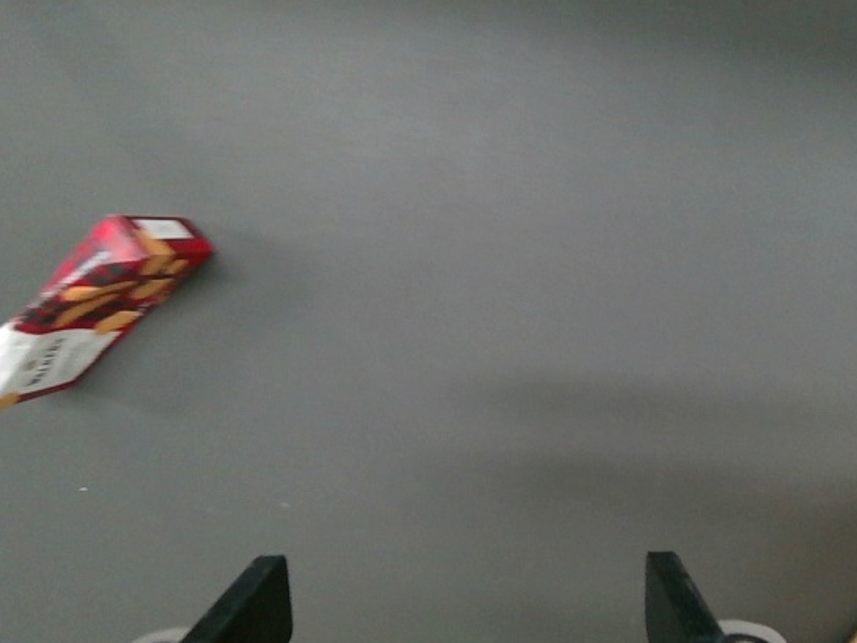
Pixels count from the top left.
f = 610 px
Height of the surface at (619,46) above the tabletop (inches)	0.0
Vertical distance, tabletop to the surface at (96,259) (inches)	4.2
